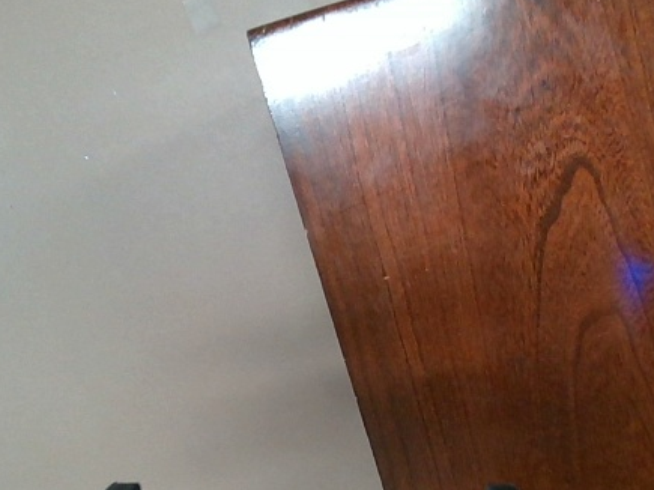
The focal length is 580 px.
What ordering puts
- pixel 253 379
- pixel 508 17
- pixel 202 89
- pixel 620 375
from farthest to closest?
pixel 253 379 > pixel 202 89 > pixel 620 375 > pixel 508 17

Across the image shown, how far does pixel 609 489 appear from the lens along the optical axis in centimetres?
34.8

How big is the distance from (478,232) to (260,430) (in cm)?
34.8

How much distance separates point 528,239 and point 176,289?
35.0 centimetres

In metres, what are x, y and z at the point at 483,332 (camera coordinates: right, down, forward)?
(0.092, 0.052, 0.338)

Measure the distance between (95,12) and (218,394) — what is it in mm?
365

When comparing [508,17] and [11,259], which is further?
[11,259]

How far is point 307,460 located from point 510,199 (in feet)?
1.22

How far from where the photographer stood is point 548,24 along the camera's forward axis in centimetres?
31.3

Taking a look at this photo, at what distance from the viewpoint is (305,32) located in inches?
12.63

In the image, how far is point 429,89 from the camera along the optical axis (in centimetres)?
32.1

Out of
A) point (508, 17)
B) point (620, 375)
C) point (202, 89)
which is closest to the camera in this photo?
point (508, 17)

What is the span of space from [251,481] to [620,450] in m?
0.37

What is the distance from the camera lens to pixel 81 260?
0.56 meters

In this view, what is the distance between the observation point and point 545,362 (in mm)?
338

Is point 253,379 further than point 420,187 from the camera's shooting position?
Yes

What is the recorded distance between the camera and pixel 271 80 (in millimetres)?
325

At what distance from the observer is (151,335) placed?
56.8 centimetres

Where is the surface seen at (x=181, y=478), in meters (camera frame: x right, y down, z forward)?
(-0.150, 0.240, 0.587)

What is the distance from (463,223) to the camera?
0.33m

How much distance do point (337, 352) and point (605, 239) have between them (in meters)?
0.30

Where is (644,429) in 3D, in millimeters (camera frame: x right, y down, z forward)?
(195, 113, 341)
